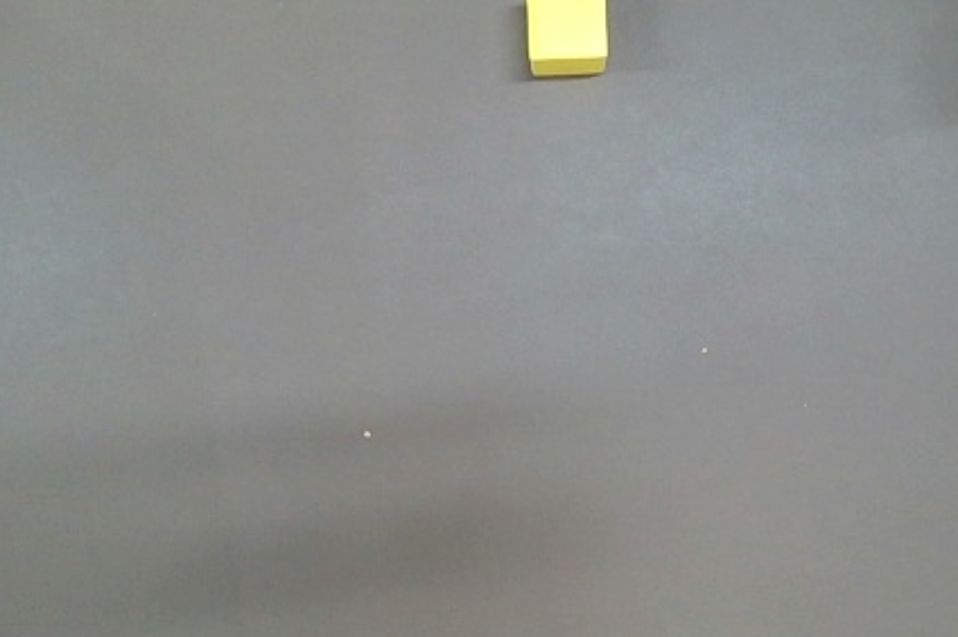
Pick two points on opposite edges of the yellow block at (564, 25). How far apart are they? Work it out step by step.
Real size ≈ 4.8 cm
Endpoints: (529, 25), (606, 25)
Apparent size = 606 - 529 = 77 px
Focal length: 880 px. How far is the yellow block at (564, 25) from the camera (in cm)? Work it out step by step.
Depth = focal length × real size / apparent size = 880 × 4.8 / 77 = 54.9 cm
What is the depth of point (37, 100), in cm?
59.8
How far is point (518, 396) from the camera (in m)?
0.620
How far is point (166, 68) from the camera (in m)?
0.595
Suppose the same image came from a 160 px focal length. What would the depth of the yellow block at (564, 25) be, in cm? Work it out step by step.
Depth = focal length × real size / apparent size = 160 × 4.8 / 77 = 10.0 cm
